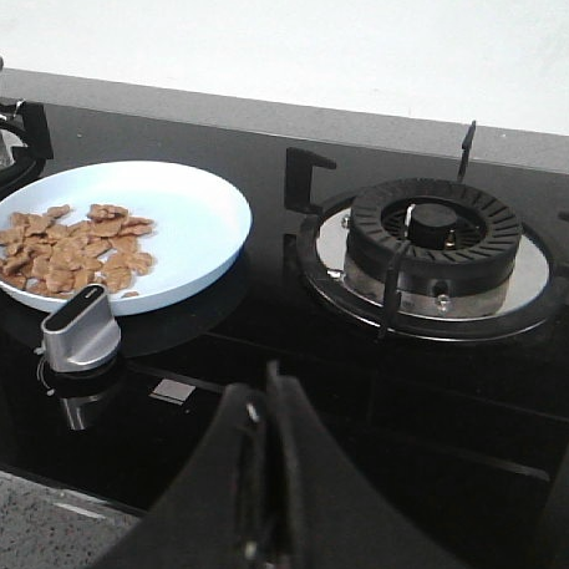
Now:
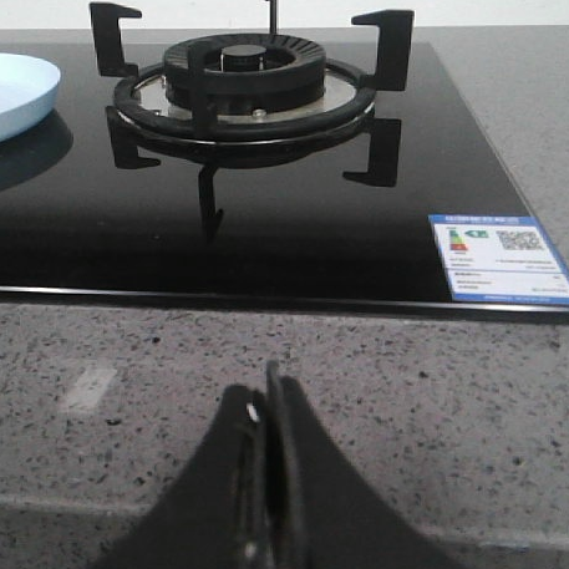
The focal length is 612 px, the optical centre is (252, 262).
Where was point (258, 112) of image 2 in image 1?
[443, 299]
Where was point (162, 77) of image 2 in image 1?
[343, 216]
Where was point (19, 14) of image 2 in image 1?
[204, 80]
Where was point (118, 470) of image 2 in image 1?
out of view
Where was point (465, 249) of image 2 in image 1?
out of view
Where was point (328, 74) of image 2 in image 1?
[517, 235]
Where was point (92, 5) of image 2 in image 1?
[290, 151]
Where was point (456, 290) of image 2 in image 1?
out of view
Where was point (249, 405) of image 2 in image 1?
on the gripper
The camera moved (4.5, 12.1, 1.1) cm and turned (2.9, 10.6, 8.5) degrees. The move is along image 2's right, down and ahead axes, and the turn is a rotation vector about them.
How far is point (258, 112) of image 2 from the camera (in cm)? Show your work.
In image 1: (443, 299)
Lens distortion: small
Without the rotation = (443, 299) rotated by (-2.9, -10.6, -8.5) degrees = (330, 309)
Disparity in y = 309 - 112 = 197 px
Pixels from centre = 309 - 262 = 47 px
Depth = (focal length * move down - pixels from centre * move ahead) / disparity = (612 * 12.1 - 47 * 1.1) / 197 = (7405.2 - 51.7) / 197 = 7353.5 / 197 = 37.3 cm
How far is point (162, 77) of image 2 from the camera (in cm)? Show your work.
In image 1: (343, 216)
Lens distortion: small
Without the rotation = (343, 216) rotated by (-2.9, -10.6, -8.5) degrees = (224, 243)
Disparity in y = 243 - 77 = 166 px
Pixels from centre = 243 - 262 = -19 px
Depth = (focal length * move down - pixels from centre * move ahead) / disparity = (612 * 12.1 - (-19) * 1.1) / 166 = (7405.2 - (-20.9)) / 166 = 7426.1 / 166 = 44.7 cm
